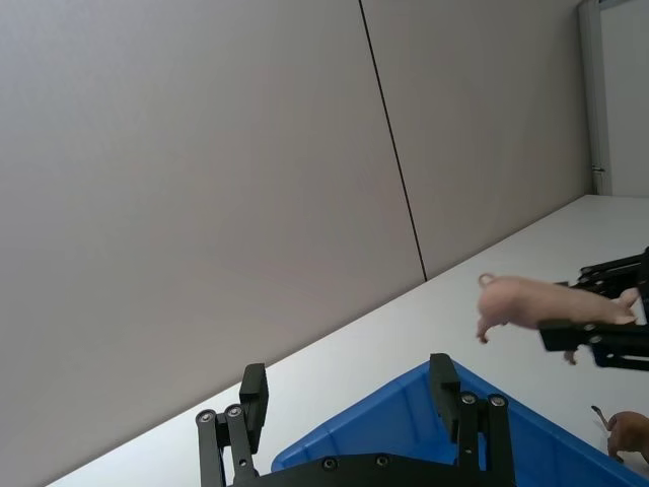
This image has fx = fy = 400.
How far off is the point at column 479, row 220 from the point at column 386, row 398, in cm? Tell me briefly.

Roughly 45.0cm.

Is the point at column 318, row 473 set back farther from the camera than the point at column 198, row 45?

No.

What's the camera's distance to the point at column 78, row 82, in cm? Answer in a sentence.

I'd estimate 41.2cm.

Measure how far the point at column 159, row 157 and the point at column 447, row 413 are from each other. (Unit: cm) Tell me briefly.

Close to 41.7cm.

